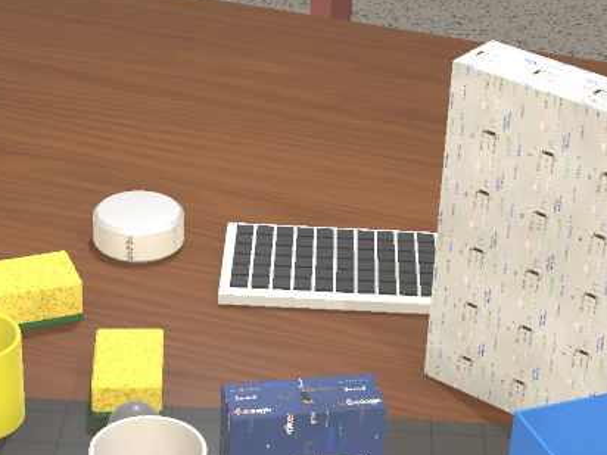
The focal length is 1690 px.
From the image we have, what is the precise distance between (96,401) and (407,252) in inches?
14.43

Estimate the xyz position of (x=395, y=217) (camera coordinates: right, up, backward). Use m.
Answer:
(0.091, 0.010, -1.663)

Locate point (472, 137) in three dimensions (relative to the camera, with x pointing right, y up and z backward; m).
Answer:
(0.130, 0.069, -1.298)

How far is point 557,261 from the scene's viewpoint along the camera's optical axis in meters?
1.290

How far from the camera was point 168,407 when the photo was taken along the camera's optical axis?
4.480 feet

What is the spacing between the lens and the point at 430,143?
5.937 ft

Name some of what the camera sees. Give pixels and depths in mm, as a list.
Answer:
- sponge [127, 368]: 1353 mm

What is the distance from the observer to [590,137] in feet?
4.035

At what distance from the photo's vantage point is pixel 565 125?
1.240m

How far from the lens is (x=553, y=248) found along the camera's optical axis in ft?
4.225

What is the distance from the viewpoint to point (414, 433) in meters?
1.347

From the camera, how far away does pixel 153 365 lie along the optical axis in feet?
4.457

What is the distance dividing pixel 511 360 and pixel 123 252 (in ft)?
1.308
